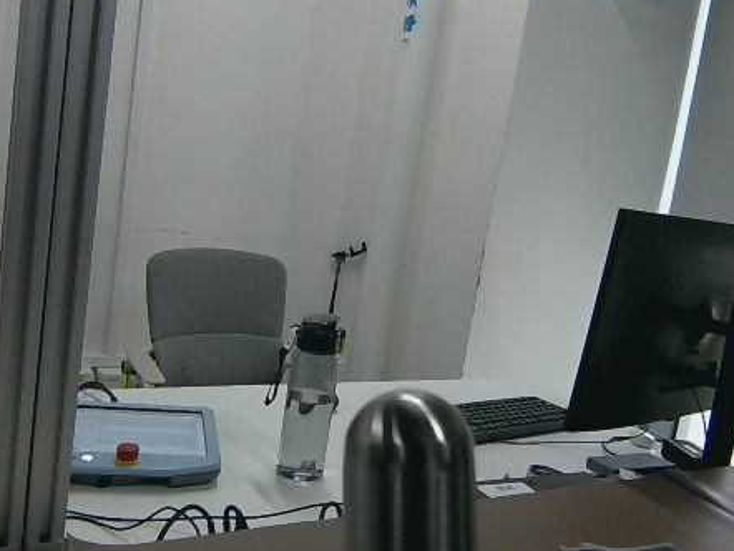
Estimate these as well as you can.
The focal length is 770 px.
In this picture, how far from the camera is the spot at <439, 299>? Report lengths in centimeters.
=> 259 cm
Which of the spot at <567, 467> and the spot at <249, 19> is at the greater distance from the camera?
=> the spot at <249, 19>
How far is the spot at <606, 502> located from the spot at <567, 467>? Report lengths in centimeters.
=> 37 cm
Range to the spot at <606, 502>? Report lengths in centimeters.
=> 93 cm
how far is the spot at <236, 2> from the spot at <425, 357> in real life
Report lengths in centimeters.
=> 135 cm
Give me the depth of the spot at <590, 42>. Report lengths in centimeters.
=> 250 cm
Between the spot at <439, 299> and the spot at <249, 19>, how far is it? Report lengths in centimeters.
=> 114 cm
